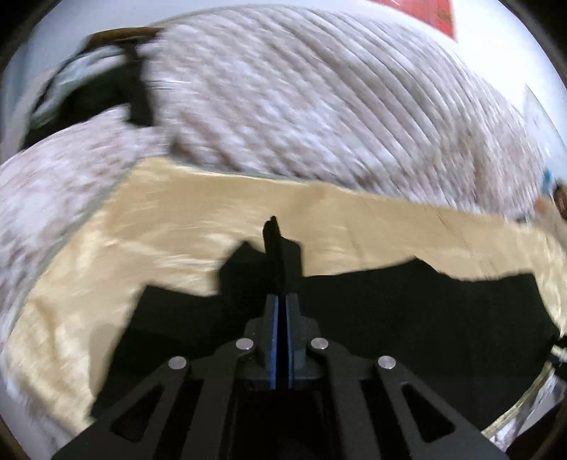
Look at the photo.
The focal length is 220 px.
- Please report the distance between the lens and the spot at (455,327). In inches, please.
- 6.6 inches
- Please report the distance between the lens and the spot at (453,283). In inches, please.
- 8.5 inches
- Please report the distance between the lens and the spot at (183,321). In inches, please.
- 6.6 inches
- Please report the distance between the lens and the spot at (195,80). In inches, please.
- 14.0 inches
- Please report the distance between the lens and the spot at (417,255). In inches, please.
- 10.9 inches
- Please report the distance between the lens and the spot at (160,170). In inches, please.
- 13.9 inches
